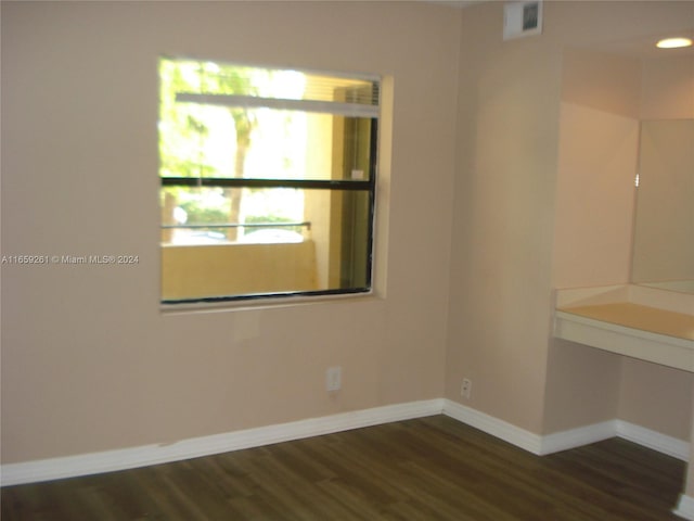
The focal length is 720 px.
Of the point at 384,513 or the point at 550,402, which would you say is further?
the point at 550,402

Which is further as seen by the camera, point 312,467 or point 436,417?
point 436,417

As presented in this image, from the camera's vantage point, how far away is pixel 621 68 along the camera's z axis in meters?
4.14

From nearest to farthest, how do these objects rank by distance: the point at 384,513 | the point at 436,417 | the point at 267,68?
the point at 384,513 → the point at 267,68 → the point at 436,417

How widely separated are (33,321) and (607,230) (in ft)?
10.2

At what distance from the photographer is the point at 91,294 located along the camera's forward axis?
3.49 metres

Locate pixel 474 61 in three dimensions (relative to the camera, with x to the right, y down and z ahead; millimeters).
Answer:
(778, -1215, 4406)

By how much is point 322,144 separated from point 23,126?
1631mm

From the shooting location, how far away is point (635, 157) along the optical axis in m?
4.25

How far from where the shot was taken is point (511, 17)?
4.11 metres

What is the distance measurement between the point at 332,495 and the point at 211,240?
1.48 meters

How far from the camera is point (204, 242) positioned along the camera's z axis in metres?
3.90

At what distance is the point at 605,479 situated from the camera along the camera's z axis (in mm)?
3793

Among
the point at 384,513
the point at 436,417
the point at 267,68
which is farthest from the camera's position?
the point at 436,417

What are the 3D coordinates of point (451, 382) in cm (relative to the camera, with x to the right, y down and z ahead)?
(68, 79, 466)

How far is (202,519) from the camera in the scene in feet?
10.4

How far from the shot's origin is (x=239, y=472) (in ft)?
12.0

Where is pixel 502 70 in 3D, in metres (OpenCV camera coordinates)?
(0.91, -1.11, 4.22)

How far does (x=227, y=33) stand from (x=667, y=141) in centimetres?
253

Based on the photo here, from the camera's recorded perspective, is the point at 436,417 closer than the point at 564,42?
No

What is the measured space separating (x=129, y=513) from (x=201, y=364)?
2.83 feet

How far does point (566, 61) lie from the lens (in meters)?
3.88

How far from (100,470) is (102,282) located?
0.94 meters
